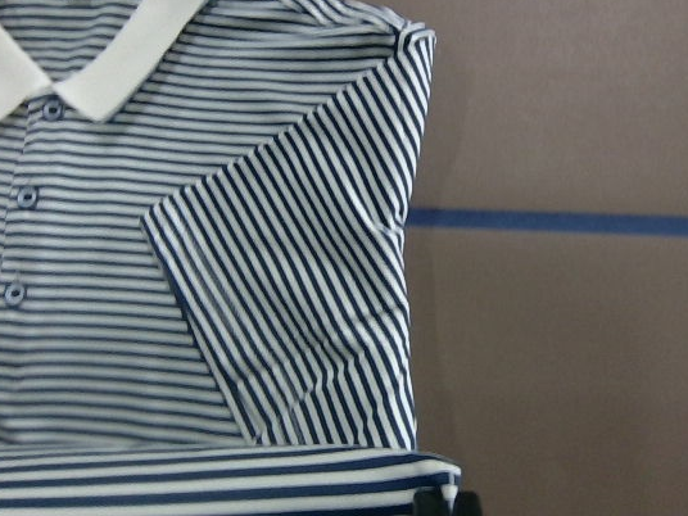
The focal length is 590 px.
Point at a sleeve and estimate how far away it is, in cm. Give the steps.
Location: (279, 249)
Edge pixels: (142, 225), (401, 237)
Apparent size = sqrt((401 - 142)^2 + (237 - 225)^2) = 259 px
True size ≈ 13.2 cm
Depth = focal length * true size / apparent size = 590 * 13.2 / 259 = 30.1 cm
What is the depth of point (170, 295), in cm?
29.0
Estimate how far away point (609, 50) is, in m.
0.319
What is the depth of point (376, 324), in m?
0.273
